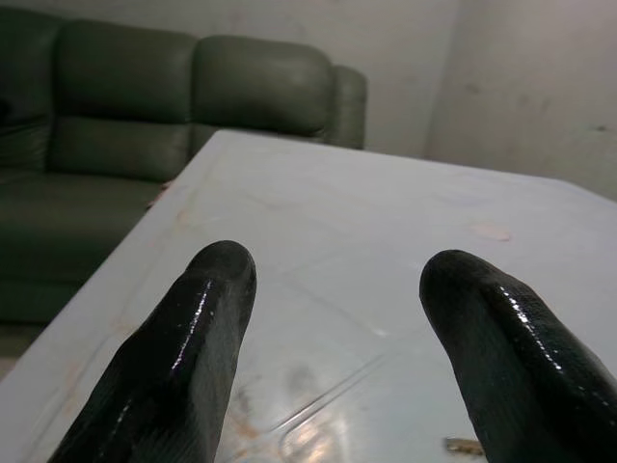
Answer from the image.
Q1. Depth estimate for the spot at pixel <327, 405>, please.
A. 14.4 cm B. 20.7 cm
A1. B

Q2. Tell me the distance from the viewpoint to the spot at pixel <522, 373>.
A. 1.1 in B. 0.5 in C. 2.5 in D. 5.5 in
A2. C

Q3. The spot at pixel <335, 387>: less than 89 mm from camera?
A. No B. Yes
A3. A

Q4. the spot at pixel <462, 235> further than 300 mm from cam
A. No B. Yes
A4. B

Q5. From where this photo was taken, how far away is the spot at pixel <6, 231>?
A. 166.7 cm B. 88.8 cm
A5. B

